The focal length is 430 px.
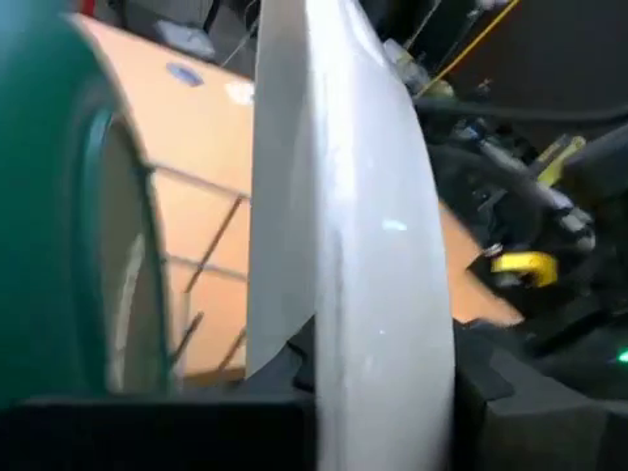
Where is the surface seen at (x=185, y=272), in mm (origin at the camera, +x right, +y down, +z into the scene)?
(-121, 35, 401)

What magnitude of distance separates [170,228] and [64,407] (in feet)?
1.401

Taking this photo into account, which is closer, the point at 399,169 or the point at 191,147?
the point at 399,169

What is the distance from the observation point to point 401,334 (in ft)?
0.212

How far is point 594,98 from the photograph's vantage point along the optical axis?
2455mm

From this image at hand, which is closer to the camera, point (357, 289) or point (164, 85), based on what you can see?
point (357, 289)

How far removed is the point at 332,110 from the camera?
0.071 meters

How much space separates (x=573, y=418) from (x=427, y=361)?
29 millimetres

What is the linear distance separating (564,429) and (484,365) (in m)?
0.027

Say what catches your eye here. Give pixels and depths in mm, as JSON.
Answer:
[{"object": "white plate", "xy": [349, 223], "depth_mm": 66}]

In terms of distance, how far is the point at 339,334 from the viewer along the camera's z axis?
2.38 inches

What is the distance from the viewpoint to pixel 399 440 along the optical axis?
0.198ft

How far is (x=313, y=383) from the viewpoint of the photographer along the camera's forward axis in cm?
6.2

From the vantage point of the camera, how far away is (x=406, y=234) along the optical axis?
72mm

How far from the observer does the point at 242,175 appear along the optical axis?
601 millimetres

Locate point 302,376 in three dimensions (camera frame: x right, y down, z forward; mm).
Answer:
(-2, 21, 64)

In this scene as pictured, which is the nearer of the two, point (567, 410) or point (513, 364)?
point (567, 410)

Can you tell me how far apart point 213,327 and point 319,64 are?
328 mm
